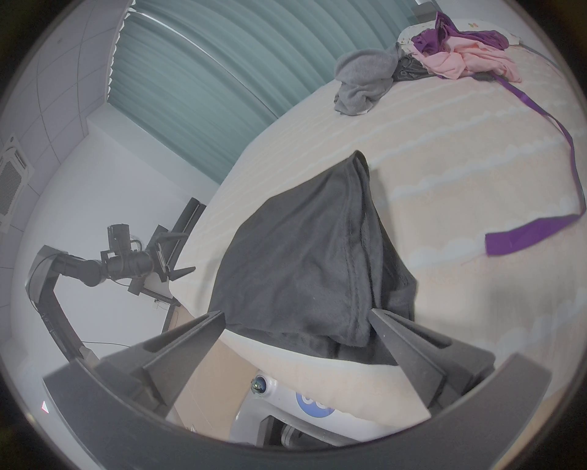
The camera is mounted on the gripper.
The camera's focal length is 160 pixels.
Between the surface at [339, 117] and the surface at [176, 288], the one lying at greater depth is the surface at [176, 288].
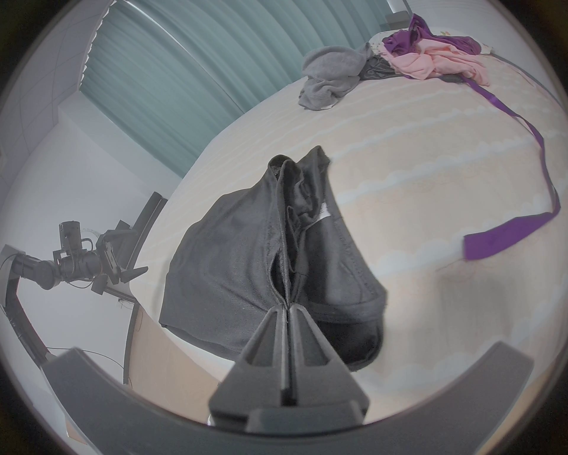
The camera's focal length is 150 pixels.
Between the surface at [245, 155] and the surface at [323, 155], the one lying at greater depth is the surface at [245, 155].
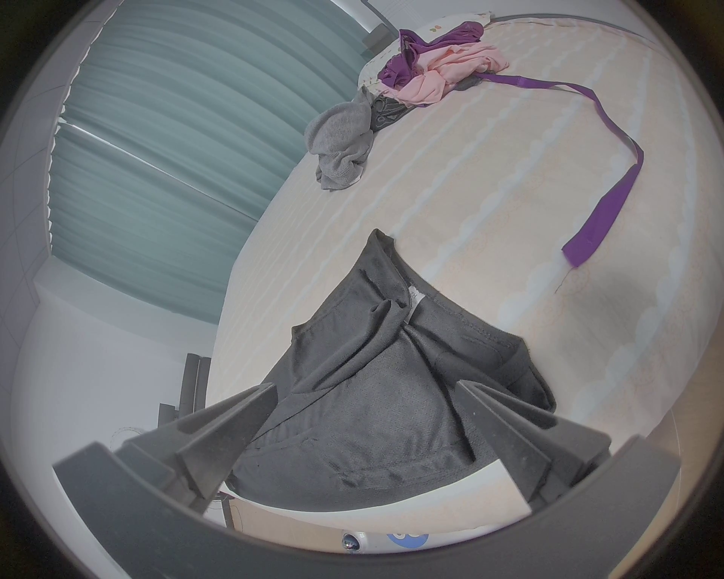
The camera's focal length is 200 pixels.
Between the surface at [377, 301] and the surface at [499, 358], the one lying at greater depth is the surface at [377, 301].
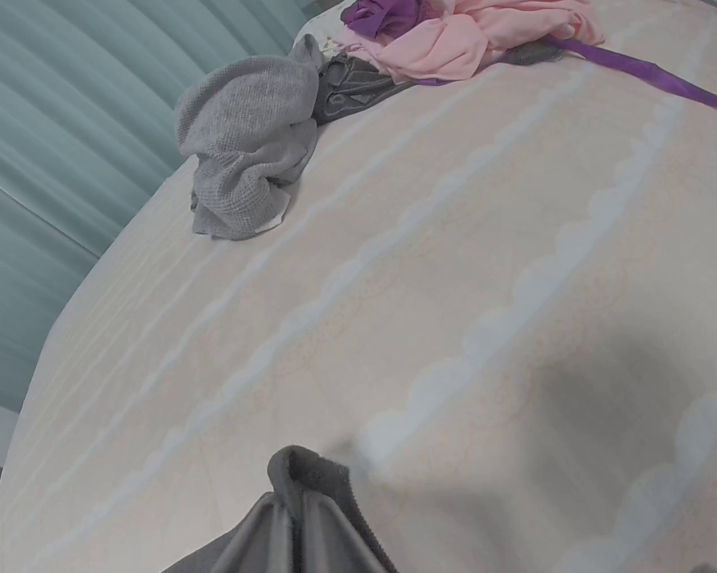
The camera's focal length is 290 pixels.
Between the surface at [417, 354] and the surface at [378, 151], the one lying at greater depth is the surface at [378, 151].
